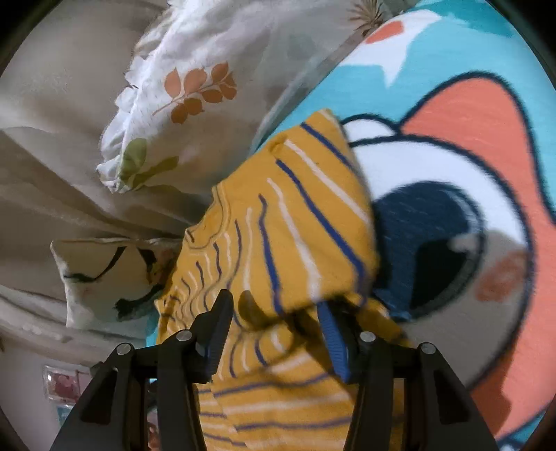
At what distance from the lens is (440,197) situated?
3.63 inches

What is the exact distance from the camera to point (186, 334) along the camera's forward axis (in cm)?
7.7

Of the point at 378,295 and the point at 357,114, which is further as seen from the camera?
the point at 357,114

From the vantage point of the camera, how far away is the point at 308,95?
0.650 feet

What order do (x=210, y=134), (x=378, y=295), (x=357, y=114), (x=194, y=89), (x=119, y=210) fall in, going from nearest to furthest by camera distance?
(x=378, y=295)
(x=357, y=114)
(x=194, y=89)
(x=210, y=134)
(x=119, y=210)

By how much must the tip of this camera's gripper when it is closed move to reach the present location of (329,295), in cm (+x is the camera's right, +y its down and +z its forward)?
(2.5, -0.8, -2.9)

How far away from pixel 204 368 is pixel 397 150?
0.524 feet

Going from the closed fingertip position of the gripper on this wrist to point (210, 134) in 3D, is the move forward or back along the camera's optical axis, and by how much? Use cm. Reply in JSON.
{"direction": "forward", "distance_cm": 10.8}

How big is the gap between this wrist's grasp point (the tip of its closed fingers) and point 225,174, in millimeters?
229

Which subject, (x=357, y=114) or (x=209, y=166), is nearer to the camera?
(x=357, y=114)

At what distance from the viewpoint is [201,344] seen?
75 millimetres

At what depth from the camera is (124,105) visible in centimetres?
18.1

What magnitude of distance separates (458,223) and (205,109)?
257mm

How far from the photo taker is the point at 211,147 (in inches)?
9.99

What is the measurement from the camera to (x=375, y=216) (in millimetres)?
122

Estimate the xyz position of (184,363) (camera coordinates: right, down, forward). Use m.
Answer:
(-0.033, 0.046, 0.063)

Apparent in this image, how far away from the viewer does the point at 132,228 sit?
1.117ft

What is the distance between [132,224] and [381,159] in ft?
1.319

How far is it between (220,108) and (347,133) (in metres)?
0.151

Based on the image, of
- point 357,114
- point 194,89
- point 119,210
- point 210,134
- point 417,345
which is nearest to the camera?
point 417,345

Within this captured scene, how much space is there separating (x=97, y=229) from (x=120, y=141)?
0.183m

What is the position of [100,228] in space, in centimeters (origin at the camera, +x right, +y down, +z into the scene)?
(-31.5, -1.7, 29.0)

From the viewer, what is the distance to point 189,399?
0.048m

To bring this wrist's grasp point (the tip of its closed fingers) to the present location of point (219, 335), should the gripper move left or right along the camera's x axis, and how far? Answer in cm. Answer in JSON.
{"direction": "left", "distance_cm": 2.7}

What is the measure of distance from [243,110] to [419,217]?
0.222 meters

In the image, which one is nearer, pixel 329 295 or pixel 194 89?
pixel 329 295

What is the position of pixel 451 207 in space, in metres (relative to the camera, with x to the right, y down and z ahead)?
(0.095, -0.016, 0.086)
